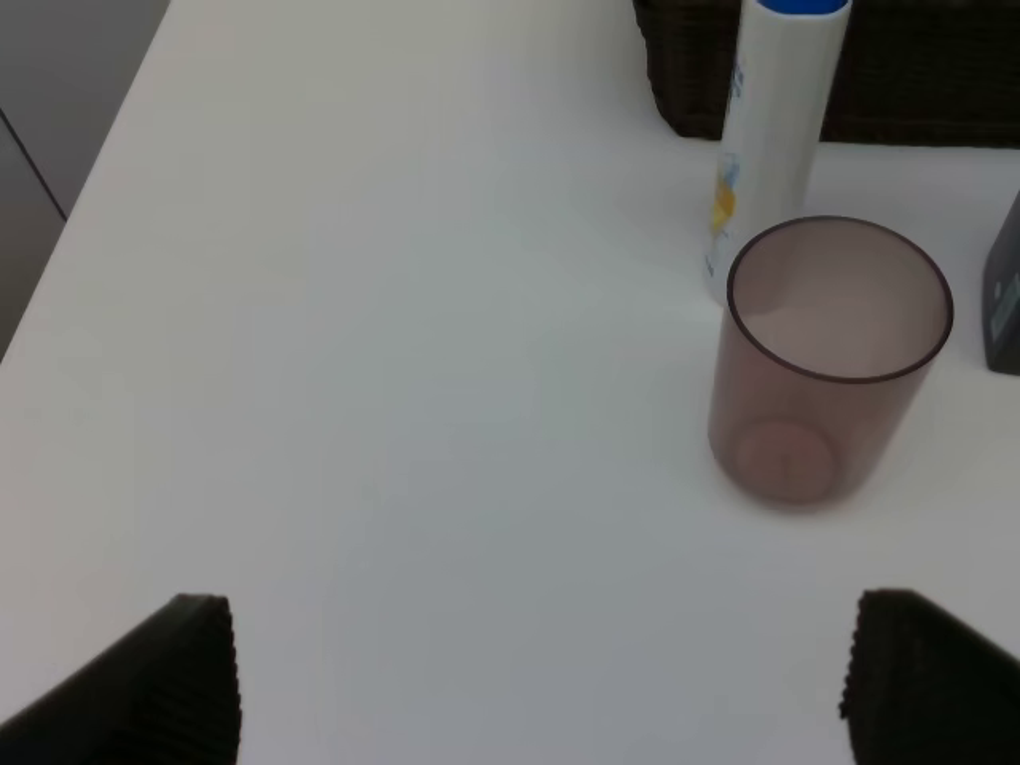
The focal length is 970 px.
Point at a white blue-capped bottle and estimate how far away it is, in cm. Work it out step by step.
Position in the image: (773, 126)
Opposite edges: (720, 142), (812, 156)
Apparent size = √((812 − 720)² + (156 − 142)²) = 93 px
True size ≈ 3.3 cm
Distance from the camera = focal length × true size / apparent size = 970 × 3.3 / 93 = 34.4 cm
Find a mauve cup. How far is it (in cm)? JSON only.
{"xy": [827, 359], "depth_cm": 36.1}
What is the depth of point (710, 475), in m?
0.37
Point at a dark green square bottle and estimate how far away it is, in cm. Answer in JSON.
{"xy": [1004, 295], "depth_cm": 38.3}
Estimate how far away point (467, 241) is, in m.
0.45
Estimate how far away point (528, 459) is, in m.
0.38
